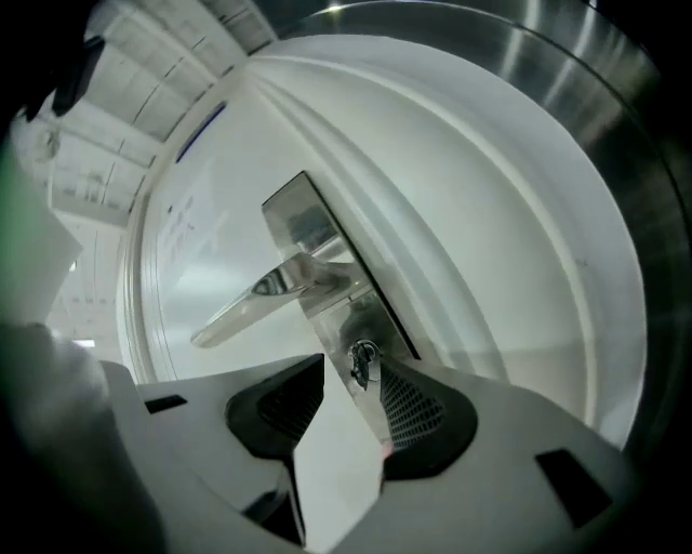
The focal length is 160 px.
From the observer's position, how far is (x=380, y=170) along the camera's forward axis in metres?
0.107

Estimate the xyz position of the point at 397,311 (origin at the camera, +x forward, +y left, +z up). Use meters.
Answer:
(0.126, -0.040, -0.029)

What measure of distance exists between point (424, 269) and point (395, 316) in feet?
0.154

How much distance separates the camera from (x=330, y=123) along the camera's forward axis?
124 millimetres

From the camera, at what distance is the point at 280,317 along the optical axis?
161 mm

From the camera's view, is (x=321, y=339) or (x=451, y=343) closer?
(x=451, y=343)

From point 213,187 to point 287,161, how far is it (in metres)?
0.178

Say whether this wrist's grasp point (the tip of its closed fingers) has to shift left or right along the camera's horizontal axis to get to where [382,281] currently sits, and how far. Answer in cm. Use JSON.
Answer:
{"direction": "right", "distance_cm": 3.6}

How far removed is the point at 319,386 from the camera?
99mm

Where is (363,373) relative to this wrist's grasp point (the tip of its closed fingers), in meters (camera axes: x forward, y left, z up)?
(0.015, -0.020, -0.029)

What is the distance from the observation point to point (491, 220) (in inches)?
2.96

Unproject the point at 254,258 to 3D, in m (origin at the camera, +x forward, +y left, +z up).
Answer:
(0.178, 0.111, 0.020)

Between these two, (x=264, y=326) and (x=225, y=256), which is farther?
(x=225, y=256)

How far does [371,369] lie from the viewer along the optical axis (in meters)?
0.123

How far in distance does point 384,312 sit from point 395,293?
1.8cm

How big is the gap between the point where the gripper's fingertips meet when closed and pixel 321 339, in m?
0.039

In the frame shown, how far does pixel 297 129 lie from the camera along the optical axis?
0.476 feet

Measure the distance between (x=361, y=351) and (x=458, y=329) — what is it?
0.242ft

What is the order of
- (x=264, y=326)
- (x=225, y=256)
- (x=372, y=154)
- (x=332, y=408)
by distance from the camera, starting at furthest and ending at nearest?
(x=225, y=256) → (x=264, y=326) → (x=332, y=408) → (x=372, y=154)

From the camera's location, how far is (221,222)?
8.16 inches

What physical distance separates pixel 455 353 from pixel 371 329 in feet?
0.208

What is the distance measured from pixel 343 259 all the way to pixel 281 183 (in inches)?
5.27

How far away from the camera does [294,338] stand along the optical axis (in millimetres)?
154

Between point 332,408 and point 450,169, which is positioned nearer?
point 450,169

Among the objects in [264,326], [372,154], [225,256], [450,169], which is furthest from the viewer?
[225,256]

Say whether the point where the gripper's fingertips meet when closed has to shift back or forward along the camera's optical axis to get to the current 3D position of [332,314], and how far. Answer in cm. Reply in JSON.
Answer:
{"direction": "forward", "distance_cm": 3.0}

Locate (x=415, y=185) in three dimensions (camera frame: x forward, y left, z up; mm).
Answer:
(96, -45, 60)
